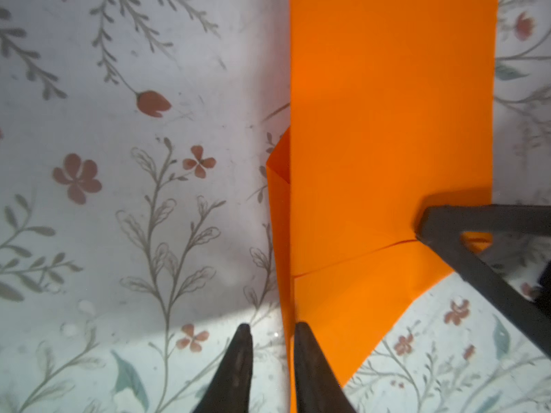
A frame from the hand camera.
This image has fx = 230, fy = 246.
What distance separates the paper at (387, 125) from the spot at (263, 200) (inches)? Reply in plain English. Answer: The vector from the paper at (387, 125) to the spot at (263, 200) has a length of 2.5 inches.
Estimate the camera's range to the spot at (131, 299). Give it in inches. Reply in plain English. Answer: Relative to the camera, the spot at (131, 299) sits at a depth of 3.9 inches.
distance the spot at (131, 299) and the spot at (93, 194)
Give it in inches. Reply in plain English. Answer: distance from the spot at (131, 299) to the spot at (93, 194) is roughly 1.7 inches
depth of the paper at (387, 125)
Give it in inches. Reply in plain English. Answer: From where the picture was taken, the paper at (387, 125) is about 4.1 inches away.
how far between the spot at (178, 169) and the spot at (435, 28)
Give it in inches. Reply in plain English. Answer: Taking depth into account, the spot at (178, 169) and the spot at (435, 28) are 4.9 inches apart.
